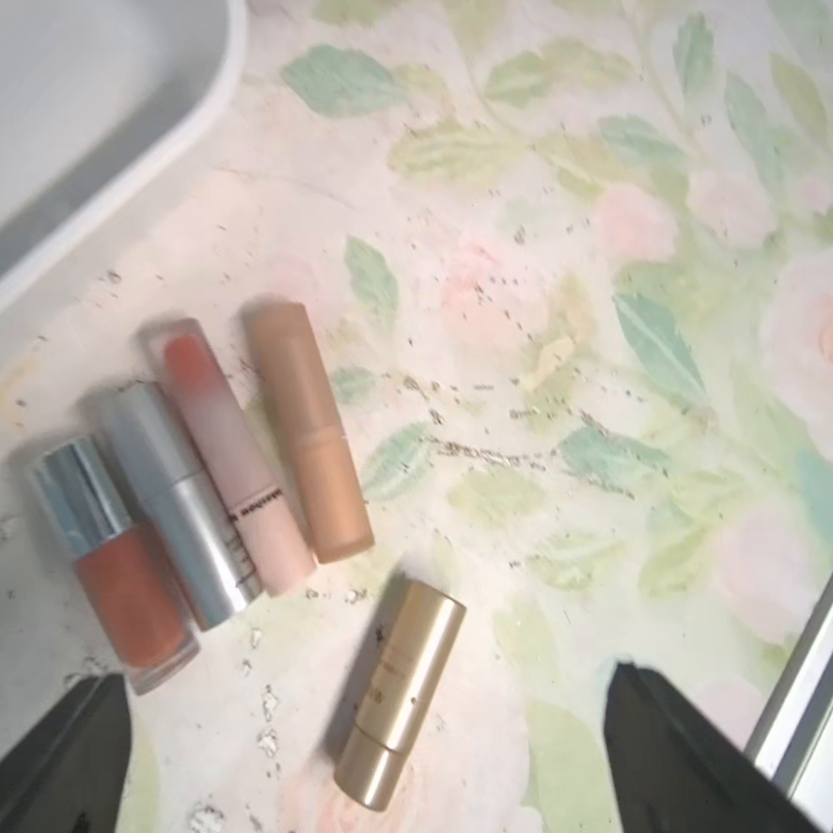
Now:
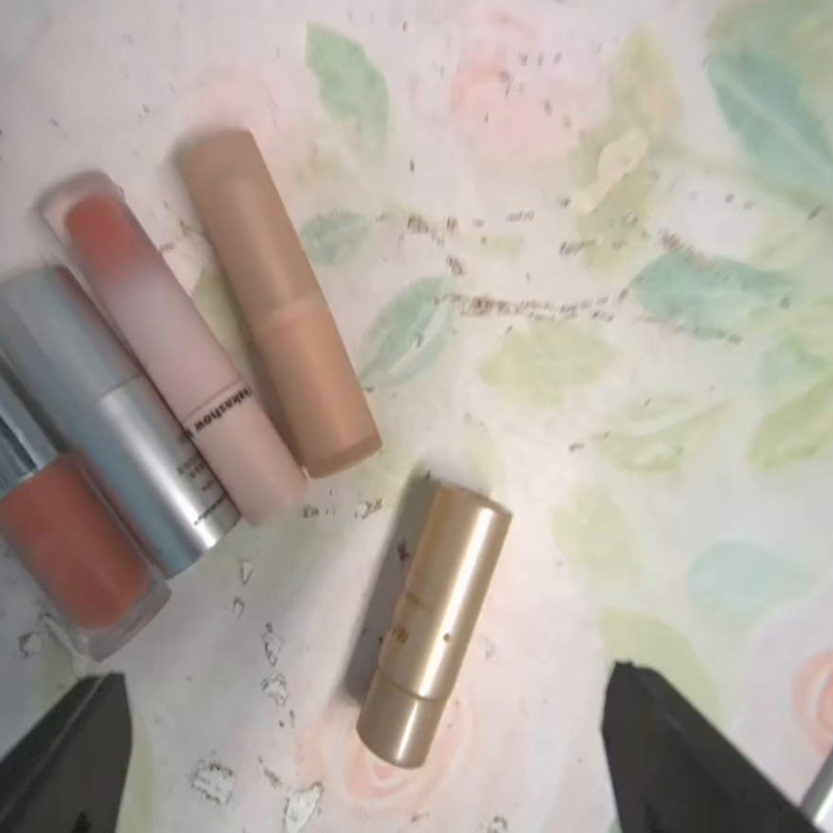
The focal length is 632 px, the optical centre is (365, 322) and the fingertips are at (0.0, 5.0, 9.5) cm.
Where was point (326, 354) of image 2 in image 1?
[341, 471]
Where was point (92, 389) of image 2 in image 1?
[170, 477]
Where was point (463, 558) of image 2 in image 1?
[429, 637]
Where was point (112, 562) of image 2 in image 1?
[161, 614]
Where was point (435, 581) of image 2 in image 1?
[407, 653]
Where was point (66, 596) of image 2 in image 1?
[120, 638]
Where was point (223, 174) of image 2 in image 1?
[281, 332]
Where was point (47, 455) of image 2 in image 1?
[125, 523]
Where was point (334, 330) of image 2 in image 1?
[348, 454]
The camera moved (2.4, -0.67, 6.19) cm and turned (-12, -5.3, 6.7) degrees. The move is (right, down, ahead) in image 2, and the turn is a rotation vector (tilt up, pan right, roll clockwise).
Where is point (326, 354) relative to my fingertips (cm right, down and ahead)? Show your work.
Same point in image 1: (341, 471)
Lens distortion: small
Corrected for the turn = (341, 471) rotated by (12, 5.3, -6.7) degrees = (409, 335)
Disparity in x = 409 - 326 = 83 px
Pixels from centre = 409 - 365 = 44 px
Depth = (focal length * move right - pixels from centre * move ahead) / disparity = (632 * 2.4 - 44 * 6.19) / 83 = (1516.8 - 272.36) / 83 = 1244.44 / 83 = 15.0 cm
Right of the camera = (x - centre x) * depth / focal length = (326 - 365) * 15.0 / 632 = -0.9 cm
Down from the camera = (y - centre y) * depth / focal length = (354 - 322) * 15.0 / 632 = 0.8 cm
From the fingertips = (right, down, depth) - fingertips = (-0.9, 0.8, 15.0) - (0.0, 5.0, 9.5) = (-0.9, -4.2, 5.5) cm
Between the fingers? no
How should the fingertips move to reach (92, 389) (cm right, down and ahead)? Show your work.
Same point in image 1: (170, 477)
Lens distortion: small
Corrected for the turn = (170, 477) rotated by (12, 5.3, -6.7) degrees = (248, 357)
Disparity in x = 248 - 92 = 156 px
Pixels from centre = 248 - 365 = -117 px
Depth = (focal length * move right - pixels from centre * move ahead) / disparity = (632 * 2.4 - (-117) * 6.19) / 156 = (1516.8 - (-724.23)) / 156 = 2241.03 / 156 = 14.4 cm
Right of the camera = (x - centre x) * depth / focal length = (92 - 365) * 14.4 / 632 = -6.2 cm
Down from the camera = (y - centre y) * depth / focal length = (389 - 322) * 14.4 / 632 = 1.5 cm
From the fingertips = (right, down, depth) - fingertips = (-6.2, 1.5, 14.4) - (0.0, 5.0, 9.5) = (-6.2, -3.5, 4.9) cm
Between the fingers? no
